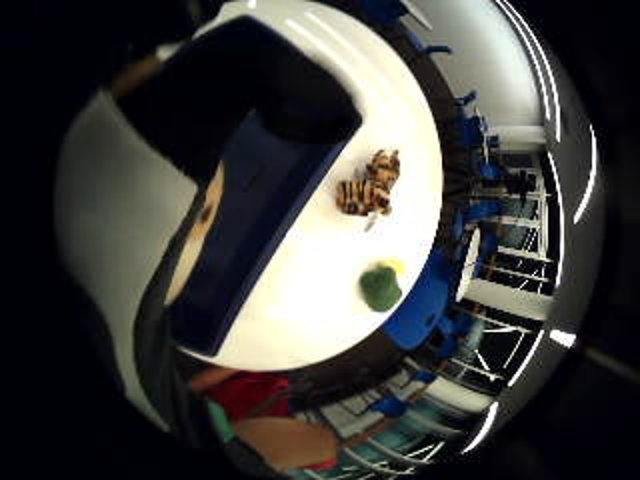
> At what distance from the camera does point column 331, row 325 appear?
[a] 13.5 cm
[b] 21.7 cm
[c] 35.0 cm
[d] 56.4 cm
c
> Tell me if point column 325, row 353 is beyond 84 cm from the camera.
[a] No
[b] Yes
a
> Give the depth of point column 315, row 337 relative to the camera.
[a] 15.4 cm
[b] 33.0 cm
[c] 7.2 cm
b
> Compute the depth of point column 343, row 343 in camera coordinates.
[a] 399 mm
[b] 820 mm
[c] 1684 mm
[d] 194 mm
a
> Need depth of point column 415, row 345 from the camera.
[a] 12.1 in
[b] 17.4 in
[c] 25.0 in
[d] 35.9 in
c
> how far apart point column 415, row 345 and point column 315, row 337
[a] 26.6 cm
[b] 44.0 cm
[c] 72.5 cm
c
